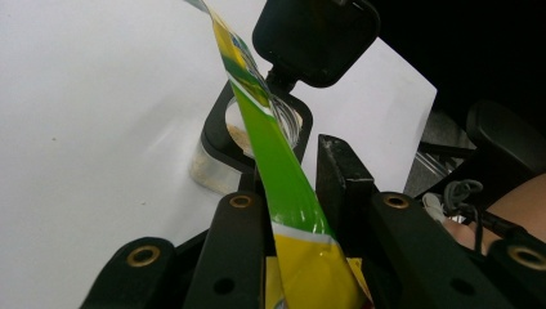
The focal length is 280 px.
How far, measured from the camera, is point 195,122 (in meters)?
0.273

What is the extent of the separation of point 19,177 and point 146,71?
0.135 meters

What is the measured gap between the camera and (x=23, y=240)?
0.191 m

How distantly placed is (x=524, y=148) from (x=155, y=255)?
1.508 ft

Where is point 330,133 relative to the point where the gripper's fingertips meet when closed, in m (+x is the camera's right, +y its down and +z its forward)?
(0.059, -0.028, 0.224)

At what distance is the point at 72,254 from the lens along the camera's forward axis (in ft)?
0.651

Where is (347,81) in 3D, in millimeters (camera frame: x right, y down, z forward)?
(100, -99, 379)

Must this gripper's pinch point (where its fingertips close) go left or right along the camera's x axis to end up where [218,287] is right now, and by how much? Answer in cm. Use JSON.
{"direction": "left", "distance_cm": 2.0}

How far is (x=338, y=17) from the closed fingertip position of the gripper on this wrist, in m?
0.115

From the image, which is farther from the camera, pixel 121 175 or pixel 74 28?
pixel 74 28

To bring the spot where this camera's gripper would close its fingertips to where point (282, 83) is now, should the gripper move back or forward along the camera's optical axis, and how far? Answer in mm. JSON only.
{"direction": "forward", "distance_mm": 113}

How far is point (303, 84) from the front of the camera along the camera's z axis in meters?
0.347

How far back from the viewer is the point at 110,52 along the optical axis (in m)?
0.266

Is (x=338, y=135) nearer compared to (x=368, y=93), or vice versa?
(x=338, y=135)

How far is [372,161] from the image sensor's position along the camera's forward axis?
345mm

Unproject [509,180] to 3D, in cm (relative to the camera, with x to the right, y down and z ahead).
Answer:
(31.1, 3.4, 36.5)

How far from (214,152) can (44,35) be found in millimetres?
206

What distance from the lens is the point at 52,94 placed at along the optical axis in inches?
9.14

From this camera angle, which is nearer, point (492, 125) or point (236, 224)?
point (236, 224)

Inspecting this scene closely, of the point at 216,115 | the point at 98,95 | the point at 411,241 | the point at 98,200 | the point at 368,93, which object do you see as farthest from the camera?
the point at 368,93

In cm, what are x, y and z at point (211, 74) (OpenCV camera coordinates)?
(-6.6, -8.7, 30.1)

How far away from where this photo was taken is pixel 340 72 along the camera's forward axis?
0.675 feet

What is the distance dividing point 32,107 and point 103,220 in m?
0.110

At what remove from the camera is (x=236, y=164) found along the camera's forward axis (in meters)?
0.188

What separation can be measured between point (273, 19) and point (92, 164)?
0.593 ft

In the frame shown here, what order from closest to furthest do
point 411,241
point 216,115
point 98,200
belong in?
point 411,241 < point 216,115 < point 98,200

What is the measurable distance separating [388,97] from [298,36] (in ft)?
0.832
